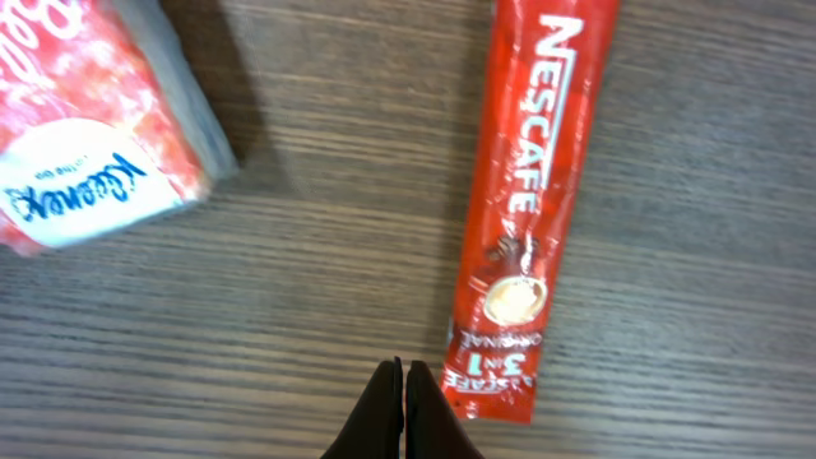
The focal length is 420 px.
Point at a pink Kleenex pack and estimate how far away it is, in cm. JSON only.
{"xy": [88, 140], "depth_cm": 8.5}
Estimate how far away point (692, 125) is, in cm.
11.2
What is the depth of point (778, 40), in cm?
10.5
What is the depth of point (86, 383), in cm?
14.1
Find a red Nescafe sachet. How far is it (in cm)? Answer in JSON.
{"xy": [529, 191], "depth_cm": 10.4}
